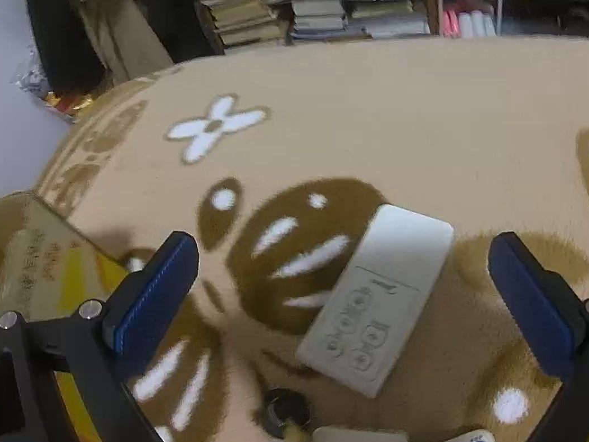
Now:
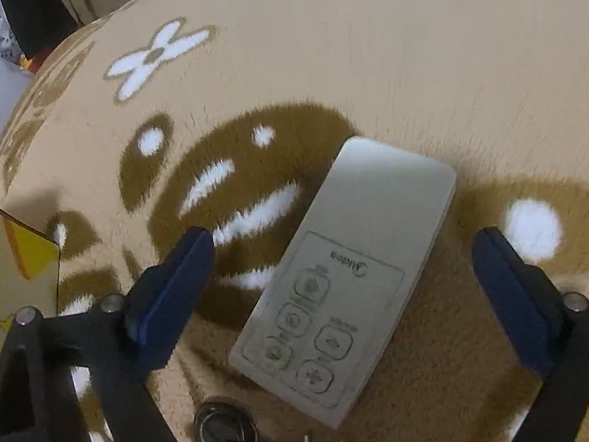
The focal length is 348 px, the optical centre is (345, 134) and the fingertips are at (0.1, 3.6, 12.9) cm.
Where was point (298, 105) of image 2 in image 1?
[343, 180]
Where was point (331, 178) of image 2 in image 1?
[370, 232]
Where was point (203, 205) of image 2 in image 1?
[273, 248]
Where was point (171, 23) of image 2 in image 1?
[224, 98]
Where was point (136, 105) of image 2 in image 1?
[205, 168]
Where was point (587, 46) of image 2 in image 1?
[562, 130]
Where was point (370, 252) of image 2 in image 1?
[398, 278]
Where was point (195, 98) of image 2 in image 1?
[258, 168]
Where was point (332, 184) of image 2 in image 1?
[370, 235]
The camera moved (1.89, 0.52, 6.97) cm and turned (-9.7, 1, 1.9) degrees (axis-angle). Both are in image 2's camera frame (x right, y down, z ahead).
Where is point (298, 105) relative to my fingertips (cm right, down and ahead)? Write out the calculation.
Same point in image 1: (343, 180)
Lens distortion: small
Without the rotation = (343, 180) rotated by (9.7, -1, -1.9) degrees = (337, 121)
Shift in x = 337 - 298 = 39 px
Pixels from centre = 337 - 345 = -8 px
Depth = (focal length * move right - pixels from centre * move ahead) / shift = (348 * 1.89 - (-8) * 6.97) / 39 = (657.72 - (-55.76)) / 39 = 713.48 / 39 = 18.3 cm
Right of the camera = (x - centre x) * depth / focal length = (298 - 345) * 18.3 / 348 = -2.5 cm
Down from the camera = (y - centre y) * depth / focal length = (105 - 134) * 18.3 / 348 = -1.5 cm
Offset = (right, down, depth) - fingertips = (-2.5, -1.5, 18.3) - (0.1, 3.6, 12.9) = (-2.6, -5.1, 5.4) cm
Between the fingers? no
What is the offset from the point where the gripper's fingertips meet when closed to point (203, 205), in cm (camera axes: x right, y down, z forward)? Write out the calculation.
Same point in image 1: (273, 248)
Lens distortion: too large to triangulate
Depth by eye ~ 15.4 cm
Right of the camera ~ -6.8 cm
Down from the camera ~ 3.4 cm
Offset = (right, down, depth) - fingertips = (-6.8, 3.4, 15.4) - (0.1, 3.6, 12.9) = (-6.9, -0.2, 2.5) cm
Between the fingers? no
